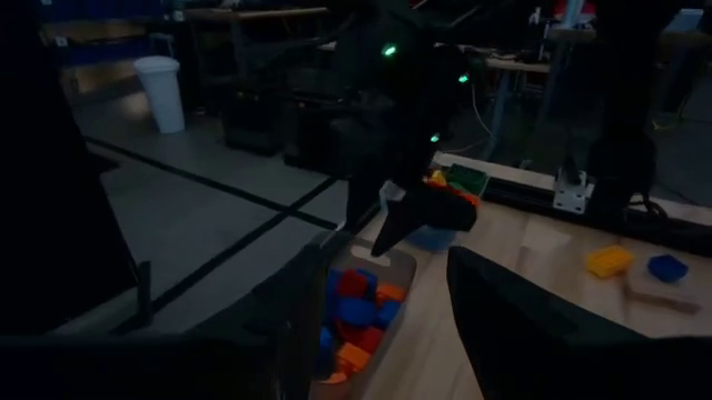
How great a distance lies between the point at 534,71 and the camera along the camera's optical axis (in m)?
2.446

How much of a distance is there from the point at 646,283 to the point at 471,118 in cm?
320.7

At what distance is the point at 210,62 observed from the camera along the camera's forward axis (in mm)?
3576

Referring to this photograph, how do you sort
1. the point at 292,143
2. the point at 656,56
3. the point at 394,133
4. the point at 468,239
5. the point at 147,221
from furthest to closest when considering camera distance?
the point at 292,143
the point at 147,221
the point at 468,239
the point at 656,56
the point at 394,133

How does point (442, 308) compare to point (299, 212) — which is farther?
point (299, 212)

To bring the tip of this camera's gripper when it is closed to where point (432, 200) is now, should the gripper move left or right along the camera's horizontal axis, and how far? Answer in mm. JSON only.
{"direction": "right", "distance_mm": 51}

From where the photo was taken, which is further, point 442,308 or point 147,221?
point 147,221

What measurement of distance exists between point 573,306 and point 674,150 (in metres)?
3.983

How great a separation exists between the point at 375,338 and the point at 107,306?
158.5 cm

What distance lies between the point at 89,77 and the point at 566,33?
401.3 cm

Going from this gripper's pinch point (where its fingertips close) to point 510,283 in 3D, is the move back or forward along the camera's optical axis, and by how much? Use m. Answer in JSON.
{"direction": "back", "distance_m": 0.031}

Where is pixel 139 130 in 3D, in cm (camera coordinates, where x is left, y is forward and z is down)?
(203.2, 331.6, -67.8)

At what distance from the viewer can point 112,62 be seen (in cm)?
342.3

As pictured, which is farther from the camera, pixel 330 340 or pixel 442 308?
pixel 442 308

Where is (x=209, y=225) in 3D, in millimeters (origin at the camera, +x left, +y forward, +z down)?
(847, 2044, 122)

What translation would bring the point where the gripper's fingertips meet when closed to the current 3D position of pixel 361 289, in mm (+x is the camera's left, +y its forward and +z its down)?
(7, 329, 86)

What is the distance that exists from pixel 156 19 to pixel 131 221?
2390mm

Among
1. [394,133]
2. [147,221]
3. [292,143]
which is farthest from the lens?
[292,143]

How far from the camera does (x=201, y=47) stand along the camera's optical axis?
3.484 metres

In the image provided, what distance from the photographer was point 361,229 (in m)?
0.622

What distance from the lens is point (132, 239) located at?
1.912 m

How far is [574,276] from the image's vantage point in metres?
0.527

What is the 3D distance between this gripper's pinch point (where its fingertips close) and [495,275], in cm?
3.4

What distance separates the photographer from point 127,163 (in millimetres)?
2693

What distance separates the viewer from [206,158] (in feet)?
9.324

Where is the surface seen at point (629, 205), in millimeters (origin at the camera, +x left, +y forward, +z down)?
(-466, 614, 2)

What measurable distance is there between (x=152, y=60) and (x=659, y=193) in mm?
3936
